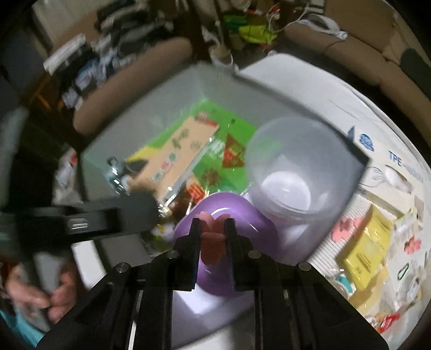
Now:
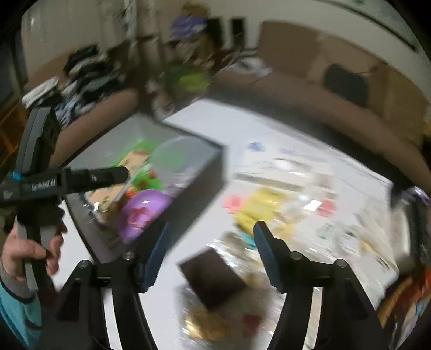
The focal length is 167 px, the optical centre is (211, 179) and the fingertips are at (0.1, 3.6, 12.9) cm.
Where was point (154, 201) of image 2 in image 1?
[237, 213]
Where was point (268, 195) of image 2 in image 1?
[378, 226]
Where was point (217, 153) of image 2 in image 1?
[361, 169]
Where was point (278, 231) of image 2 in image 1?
[376, 276]
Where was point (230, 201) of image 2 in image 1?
[339, 223]
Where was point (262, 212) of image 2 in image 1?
[373, 256]
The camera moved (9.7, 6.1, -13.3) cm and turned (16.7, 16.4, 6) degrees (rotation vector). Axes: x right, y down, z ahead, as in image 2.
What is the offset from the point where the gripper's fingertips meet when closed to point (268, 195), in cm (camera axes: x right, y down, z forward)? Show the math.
Match in image 1: (378, 226)
Lens distortion: too large to triangulate
Depth: about 30.6 cm
Right of the camera: about 10.9 cm
Down from the camera: about 3.2 cm
Offset = (right, down, depth) - fingertips = (10.9, 3.2, 30.6) - (0.1, 3.6, 12.9) = (10.8, -0.4, 17.7) cm
Between the fingers? no
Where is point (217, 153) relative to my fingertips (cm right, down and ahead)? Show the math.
Match in image 1: (361, 169)
Lens distortion: too large to triangulate
Depth: about 27.0 cm
Right of the camera = (x - centre x) * depth / focal length = (217 - 211) * 27.0 / 167 = 1.0 cm
Down from the camera = (y - centre y) * depth / focal length = (153 - 179) * 27.0 / 167 = -4.2 cm
Offset = (right, down, depth) - fingertips = (1.0, -4.2, 27.0) - (0.1, 3.6, 12.9) = (0.9, -7.8, 14.1) cm
Between the fingers? no
